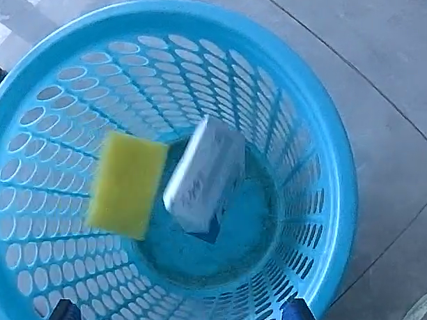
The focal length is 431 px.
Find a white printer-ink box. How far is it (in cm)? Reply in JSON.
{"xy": [205, 180], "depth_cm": 35.3}
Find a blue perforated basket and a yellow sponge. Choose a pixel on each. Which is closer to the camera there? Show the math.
Blue perforated basket: at (16, 112), depth ~ 30.0 cm
Yellow sponge: at (127, 187), depth ~ 38.4 cm
Depths: 30.0 < 38.4
Answer: blue perforated basket
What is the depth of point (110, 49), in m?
0.303
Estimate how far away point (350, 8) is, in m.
0.470
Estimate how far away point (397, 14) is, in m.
0.455
